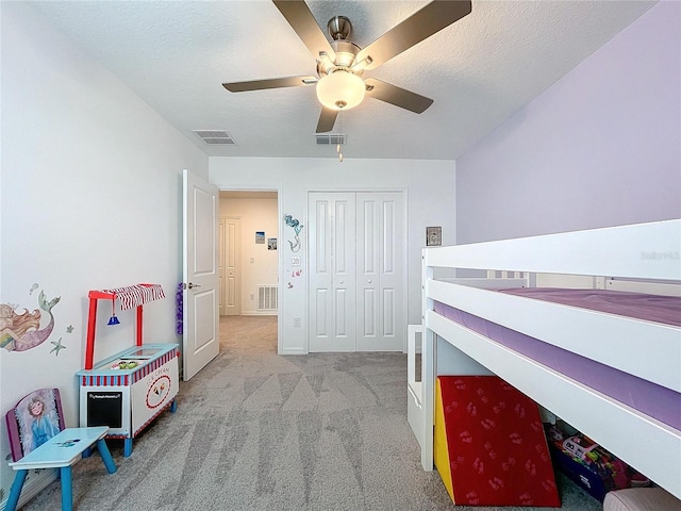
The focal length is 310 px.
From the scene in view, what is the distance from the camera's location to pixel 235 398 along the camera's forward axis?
2.52 meters

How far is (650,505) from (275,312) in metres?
5.68

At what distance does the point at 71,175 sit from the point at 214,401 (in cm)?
183

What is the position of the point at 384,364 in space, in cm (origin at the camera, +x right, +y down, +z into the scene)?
(47, 117, 335)

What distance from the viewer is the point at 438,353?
1.73 m

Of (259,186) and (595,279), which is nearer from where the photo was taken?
(595,279)

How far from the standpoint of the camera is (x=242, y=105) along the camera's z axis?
2436 mm

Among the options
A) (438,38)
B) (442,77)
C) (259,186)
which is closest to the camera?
(438,38)

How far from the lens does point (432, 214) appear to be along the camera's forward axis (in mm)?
3850

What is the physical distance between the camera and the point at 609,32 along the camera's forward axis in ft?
5.35

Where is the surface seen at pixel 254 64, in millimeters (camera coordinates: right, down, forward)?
(-517, -1153, 1894)

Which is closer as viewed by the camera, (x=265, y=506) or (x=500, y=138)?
(x=265, y=506)

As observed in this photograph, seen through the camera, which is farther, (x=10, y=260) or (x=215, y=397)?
(x=215, y=397)

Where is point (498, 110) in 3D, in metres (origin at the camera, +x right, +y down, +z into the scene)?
(1.28, -1.17, 2.53)

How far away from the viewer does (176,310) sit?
2.93 metres

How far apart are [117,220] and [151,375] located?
1.06 metres

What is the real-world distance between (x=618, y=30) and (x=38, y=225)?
10.1 feet

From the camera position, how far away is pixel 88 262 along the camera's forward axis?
1870 millimetres

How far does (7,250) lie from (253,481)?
1583mm

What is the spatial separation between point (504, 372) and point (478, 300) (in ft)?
0.80

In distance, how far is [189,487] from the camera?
5.14 ft

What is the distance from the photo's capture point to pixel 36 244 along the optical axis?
5.02 feet

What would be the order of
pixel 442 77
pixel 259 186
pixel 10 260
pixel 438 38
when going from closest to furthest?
pixel 10 260 → pixel 438 38 → pixel 442 77 → pixel 259 186
